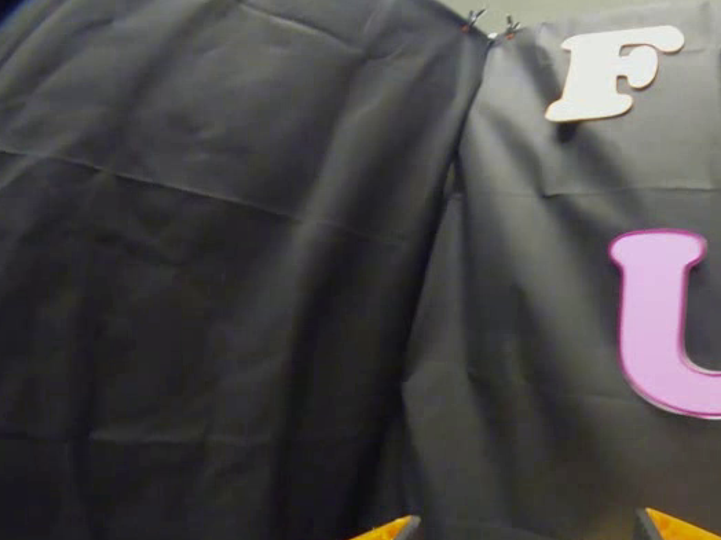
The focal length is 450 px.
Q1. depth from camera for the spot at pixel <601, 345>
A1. 61.4 centimeters

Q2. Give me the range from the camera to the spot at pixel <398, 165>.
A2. 85.9 centimeters

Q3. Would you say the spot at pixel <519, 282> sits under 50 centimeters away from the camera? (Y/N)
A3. N

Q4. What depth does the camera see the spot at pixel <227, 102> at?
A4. 65.8 centimeters

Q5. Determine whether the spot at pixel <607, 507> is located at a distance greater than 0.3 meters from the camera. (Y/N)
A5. Y

